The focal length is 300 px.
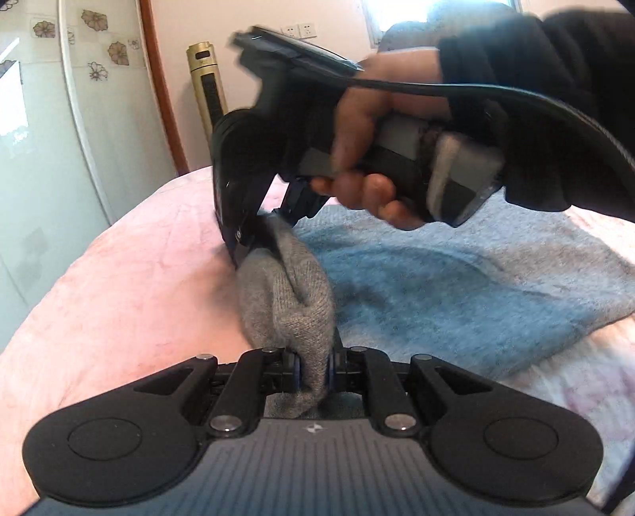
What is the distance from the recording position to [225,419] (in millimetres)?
62

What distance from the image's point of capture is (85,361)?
0.647ft

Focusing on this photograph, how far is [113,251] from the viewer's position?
38.7 cm

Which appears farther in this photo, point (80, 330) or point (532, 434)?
point (80, 330)

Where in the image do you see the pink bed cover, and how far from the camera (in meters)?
(118, 298), 0.275 meters

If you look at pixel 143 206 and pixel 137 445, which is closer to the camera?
pixel 137 445

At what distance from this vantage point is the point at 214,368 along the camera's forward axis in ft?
0.293

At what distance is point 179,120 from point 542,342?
1.570m

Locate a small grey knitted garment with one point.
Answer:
(289, 301)

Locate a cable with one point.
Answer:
(516, 91)

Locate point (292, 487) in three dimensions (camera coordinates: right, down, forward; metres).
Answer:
(-0.004, 0.041, 0.044)

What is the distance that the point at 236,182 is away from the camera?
16.1cm

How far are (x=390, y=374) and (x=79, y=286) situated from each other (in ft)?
1.348

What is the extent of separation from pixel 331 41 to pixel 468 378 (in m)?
1.536

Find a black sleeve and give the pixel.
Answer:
(539, 56)

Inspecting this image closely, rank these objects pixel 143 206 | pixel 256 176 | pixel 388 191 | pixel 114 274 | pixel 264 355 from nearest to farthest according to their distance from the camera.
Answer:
pixel 264 355, pixel 388 191, pixel 256 176, pixel 114 274, pixel 143 206

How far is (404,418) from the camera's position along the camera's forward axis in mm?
62

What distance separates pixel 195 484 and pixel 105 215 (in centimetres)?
94.9

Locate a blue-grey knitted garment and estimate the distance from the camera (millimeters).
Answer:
(456, 286), 193 millimeters

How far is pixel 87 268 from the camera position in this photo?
13.83 inches

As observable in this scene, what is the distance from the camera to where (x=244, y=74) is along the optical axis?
3.870 feet

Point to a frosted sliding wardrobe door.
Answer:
(47, 139)

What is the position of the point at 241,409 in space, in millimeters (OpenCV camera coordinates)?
(-18, 36, 66)
